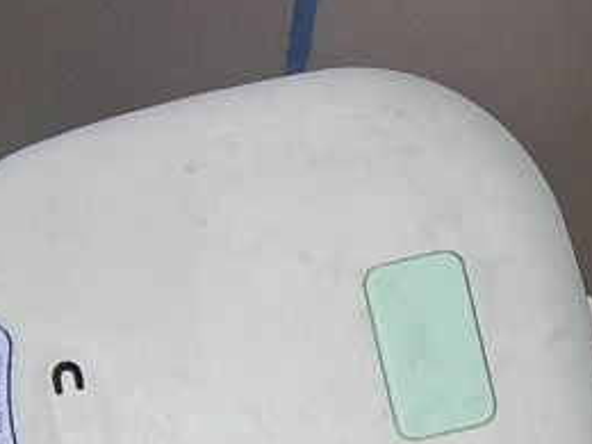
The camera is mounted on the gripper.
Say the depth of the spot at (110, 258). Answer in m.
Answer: Approximately 0.286 m.
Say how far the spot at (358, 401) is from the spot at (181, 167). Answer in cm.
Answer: About 7.7 cm apart.
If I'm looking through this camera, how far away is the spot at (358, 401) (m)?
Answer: I'd estimate 0.264 m.
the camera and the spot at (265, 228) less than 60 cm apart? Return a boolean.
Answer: True
